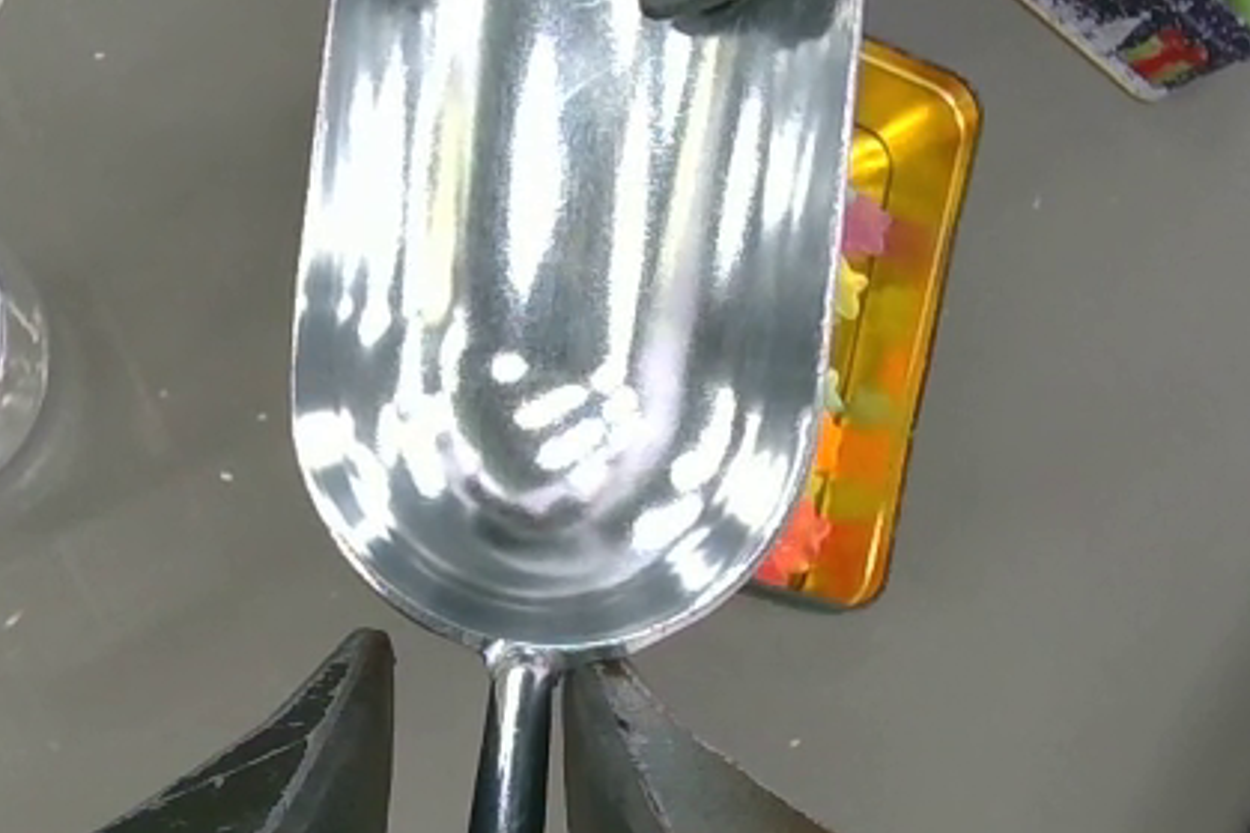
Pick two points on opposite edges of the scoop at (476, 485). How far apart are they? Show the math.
Real size ≈ 5.3 cm
Endpoints: (303, 467), (783, 517)
Size in pixels = √((783 − 303)² + (517 − 467)²) = 483 px
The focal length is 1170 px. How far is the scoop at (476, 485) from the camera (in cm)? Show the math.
Depth = focal length × real size ÷ size in pixels = 1170 × 5.3 ÷ 483 = 12.8 cm
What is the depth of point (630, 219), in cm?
13.2
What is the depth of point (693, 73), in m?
0.14
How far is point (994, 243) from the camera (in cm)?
42.4
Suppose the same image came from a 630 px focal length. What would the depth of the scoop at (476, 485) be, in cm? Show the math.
Depth = focal length × real size ÷ size in pixels = 630 × 5.3 ÷ 483 = 6.9 cm
